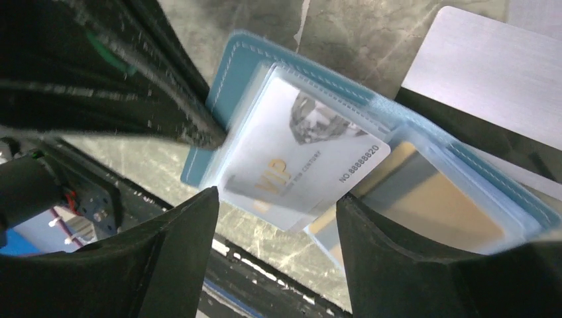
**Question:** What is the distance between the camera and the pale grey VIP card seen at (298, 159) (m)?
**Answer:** 0.121 metres

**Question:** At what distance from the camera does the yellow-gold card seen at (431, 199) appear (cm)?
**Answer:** 12.1 centimetres

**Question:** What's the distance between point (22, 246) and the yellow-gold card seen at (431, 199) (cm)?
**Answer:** 63.0 centimetres

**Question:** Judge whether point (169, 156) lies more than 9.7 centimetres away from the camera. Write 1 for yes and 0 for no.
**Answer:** 1

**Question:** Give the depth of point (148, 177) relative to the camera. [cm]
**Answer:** 25.8 centimetres

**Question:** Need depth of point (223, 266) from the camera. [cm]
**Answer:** 26.0 centimetres

